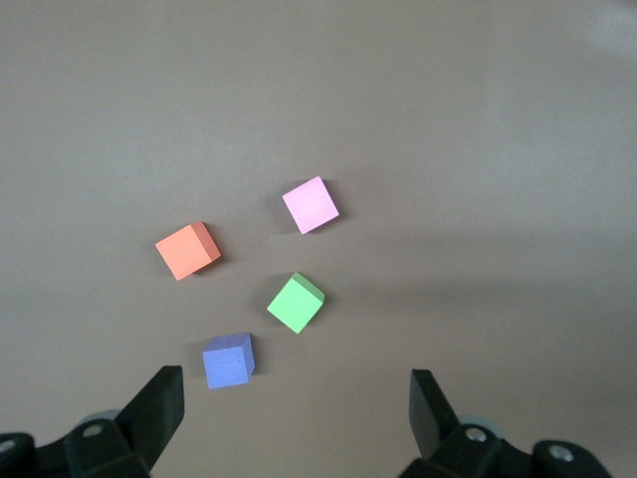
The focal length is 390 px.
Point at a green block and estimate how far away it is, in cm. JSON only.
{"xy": [300, 299], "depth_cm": 56.7}
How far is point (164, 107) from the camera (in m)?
0.59
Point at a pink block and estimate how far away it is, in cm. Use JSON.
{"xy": [311, 204], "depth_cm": 54.6}
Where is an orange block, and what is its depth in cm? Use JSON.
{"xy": [189, 249], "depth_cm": 55.7}
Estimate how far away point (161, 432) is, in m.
0.13
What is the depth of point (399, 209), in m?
0.61
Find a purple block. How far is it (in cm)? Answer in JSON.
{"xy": [229, 358], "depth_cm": 57.8}
